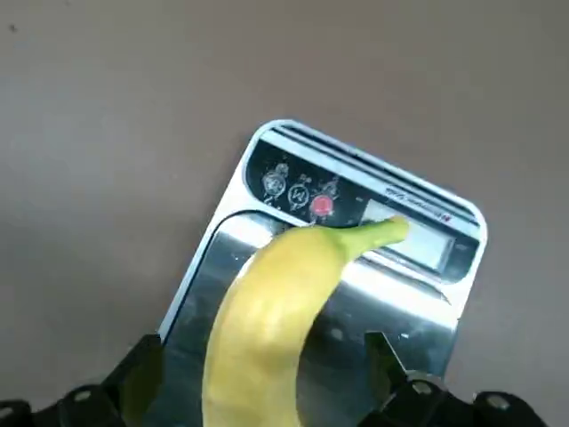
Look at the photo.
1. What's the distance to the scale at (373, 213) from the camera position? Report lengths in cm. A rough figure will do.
20 centimetres
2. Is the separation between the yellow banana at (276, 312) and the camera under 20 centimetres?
Yes
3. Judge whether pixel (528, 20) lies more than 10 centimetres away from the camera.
Yes
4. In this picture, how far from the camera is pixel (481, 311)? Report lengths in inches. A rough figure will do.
9 inches
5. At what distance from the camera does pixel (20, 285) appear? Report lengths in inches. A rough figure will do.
8 inches
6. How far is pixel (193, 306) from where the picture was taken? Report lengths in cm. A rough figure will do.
18 centimetres
